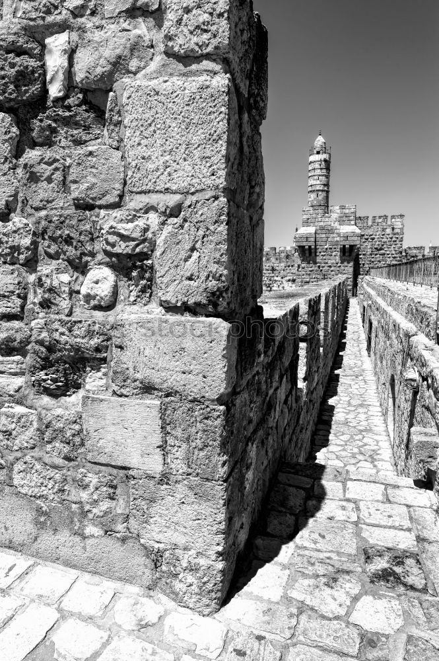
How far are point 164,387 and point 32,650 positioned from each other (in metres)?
1.08

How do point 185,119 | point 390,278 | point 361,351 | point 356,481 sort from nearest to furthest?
1. point 185,119
2. point 356,481
3. point 361,351
4. point 390,278

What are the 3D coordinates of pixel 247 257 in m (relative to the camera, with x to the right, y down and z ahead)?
(0.13, -0.34, 1.91)

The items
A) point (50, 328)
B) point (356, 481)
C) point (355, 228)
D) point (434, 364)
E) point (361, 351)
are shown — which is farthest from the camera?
point (355, 228)

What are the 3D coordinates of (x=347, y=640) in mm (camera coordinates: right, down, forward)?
(479, 1158, 1560)

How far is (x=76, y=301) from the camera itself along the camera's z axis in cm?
190

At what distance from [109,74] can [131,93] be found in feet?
0.55

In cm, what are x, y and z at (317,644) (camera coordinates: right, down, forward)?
(36, 116, 154)

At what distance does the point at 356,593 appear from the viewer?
1769 mm

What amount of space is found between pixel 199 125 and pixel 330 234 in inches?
877

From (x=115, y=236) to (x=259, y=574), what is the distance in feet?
5.36

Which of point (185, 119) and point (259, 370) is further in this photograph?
point (259, 370)

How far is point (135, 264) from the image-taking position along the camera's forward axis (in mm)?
1787

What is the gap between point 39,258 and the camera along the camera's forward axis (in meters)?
1.98

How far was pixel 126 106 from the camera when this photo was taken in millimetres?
1690

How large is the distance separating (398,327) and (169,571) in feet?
16.1

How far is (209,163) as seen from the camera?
158cm

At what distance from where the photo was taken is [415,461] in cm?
302

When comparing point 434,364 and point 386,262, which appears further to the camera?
point 386,262

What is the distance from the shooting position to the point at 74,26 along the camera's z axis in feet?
5.80

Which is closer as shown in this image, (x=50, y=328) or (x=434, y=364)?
(x=50, y=328)

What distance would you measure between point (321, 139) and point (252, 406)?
3367 centimetres

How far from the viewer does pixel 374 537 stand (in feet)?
7.00
